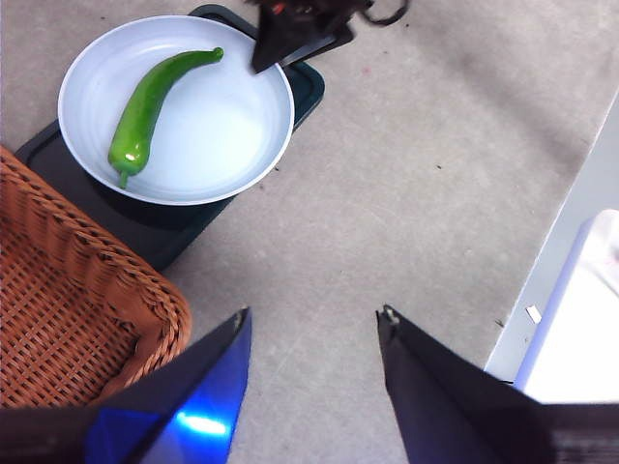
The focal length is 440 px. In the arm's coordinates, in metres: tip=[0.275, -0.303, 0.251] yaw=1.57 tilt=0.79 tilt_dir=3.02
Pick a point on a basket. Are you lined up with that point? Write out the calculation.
Basket: pixel (68, 301)
Going straight down, the gripper lands at: (280, 390)
Error right in the picture: about -0.165 m
Error up in the picture: about 0.062 m
Picture right, in the arm's axes = (cos(yaw), sin(yaw)) = (cos(1.57), sin(1.57)) = (0.001, 1.000)
Picture up, in the arm's axes = (-sin(yaw), cos(yaw)) = (-1.000, 0.001)
Move = error right * picture right + error up * picture up = -0.165 * (0.001, 1.000) + 0.062 * (-1.000, 0.001) = (-0.062, -0.165) m
Goal = tip + move = (0.275, -0.303) + (-0.062, -0.165) = (0.213, -0.468) m
Distance to move = sqrt((-0.062)^2 + (-0.165)^2) = 0.176 m
Lined up (within 0.02 m)? 0.176 >= 0.02, so no
